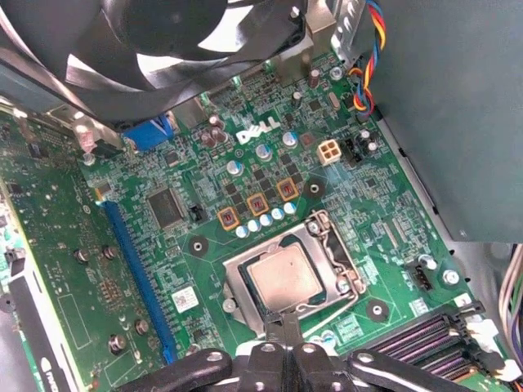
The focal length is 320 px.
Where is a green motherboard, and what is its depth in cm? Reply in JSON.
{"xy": [173, 189], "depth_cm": 19.4}
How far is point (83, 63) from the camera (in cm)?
10.9
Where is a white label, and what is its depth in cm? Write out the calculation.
Position in the image: (184, 298)
Endpoints: (175, 304), (195, 295)
Apparent size = sqrt((195 - 175)^2 + (304 - 295)^2) = 22 px
Physical size ≈ 1.3 cm
Depth = focal length * physical size / apparent size = 320 * 1.3 / 22 = 18.9 cm
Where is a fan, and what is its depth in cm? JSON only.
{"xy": [104, 34], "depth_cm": 10.2}
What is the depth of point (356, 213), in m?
0.18
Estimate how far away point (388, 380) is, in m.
0.08
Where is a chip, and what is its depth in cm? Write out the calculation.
Position in the image: (162, 202)
Endpoints: (157, 191), (173, 224)
Apparent size = sqrt((173 - 157)^2 + (224 - 191)^2) = 37 px
Physical size ≈ 2.2 cm
Depth = focal length * physical size / apparent size = 320 * 2.2 / 37 = 19.0 cm
